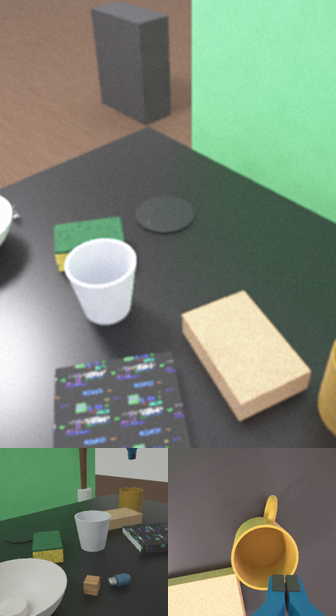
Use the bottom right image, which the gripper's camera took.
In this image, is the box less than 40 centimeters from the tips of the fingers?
Yep.

